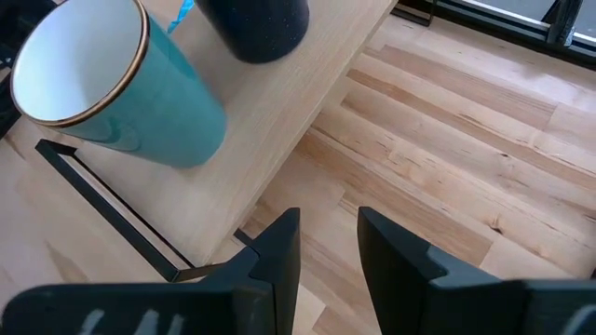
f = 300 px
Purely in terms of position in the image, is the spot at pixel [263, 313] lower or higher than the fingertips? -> Lower.
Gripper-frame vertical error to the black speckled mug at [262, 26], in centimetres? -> Up: 7.7cm.
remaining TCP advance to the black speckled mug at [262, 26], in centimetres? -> 16.9cm.
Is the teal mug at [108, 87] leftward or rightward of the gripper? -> Left.
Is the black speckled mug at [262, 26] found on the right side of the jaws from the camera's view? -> No.
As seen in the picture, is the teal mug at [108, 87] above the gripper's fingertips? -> Yes.
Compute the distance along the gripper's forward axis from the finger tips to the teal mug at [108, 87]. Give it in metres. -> 0.073m.
